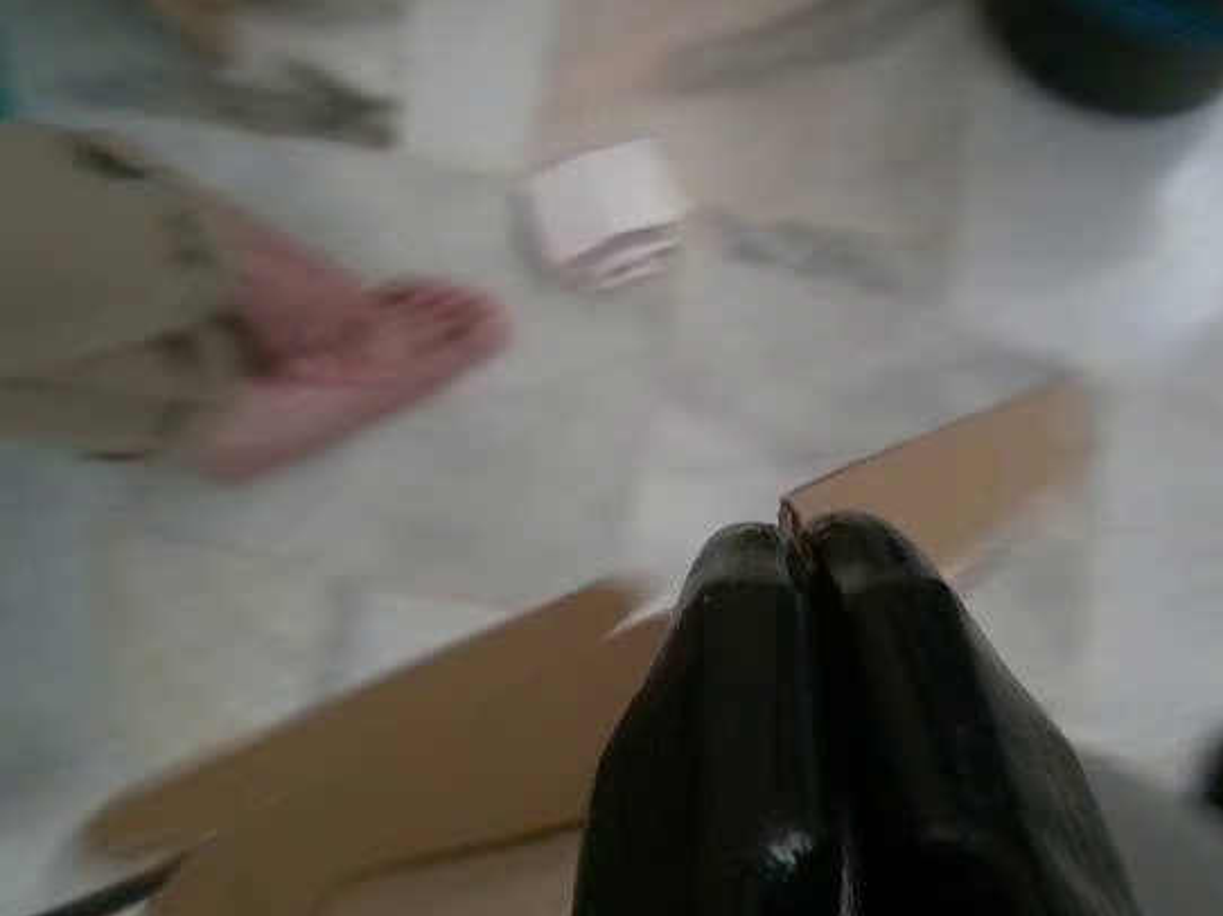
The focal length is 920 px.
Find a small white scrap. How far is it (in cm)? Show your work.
Pixel: (610, 208)
Edges: (538, 240), (679, 193)
Size in the image = sqrt((679 - 538)^2 + (240 - 193)^2) = 149 px
Actual size ≈ 11.5 cm
Distance from the camera = focal length * actual size / size in the image = 920 * 11.5 / 149 = 71.0 cm
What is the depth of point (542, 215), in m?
0.711
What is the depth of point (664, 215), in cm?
69.1
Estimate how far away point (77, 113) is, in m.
0.856
